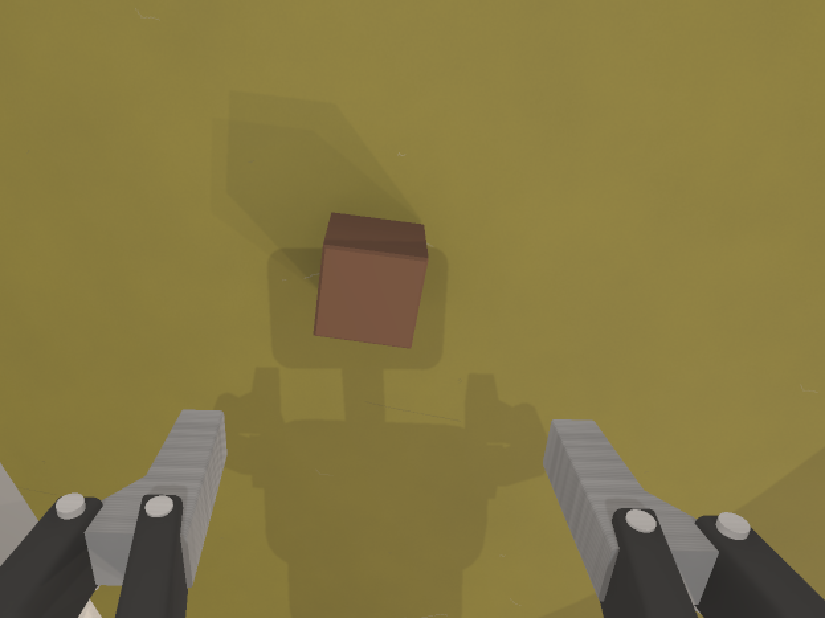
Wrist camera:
Still short of the block after the jaws advance 3 centimeters straight ahead? Return a boolean. true
How far does the hand need to go straight ahead to be even with the surface at (306, 430) in centimeters? Reply in plain English. Approx. 10.2 centimeters.
20 centimeters forward along the gripper axis — would that still leave it short of the surface at (730, 324)? Return a boolean. false
How far up or down in the gripper frame must the TCP shift to be aligned with the block in centimeters? Reply in plain English. About 0.7 centimeters up.
distance from fingertips to the surface at (389, 328) in centimeters? Reply in plain English. My estimate: 6.9 centimeters.
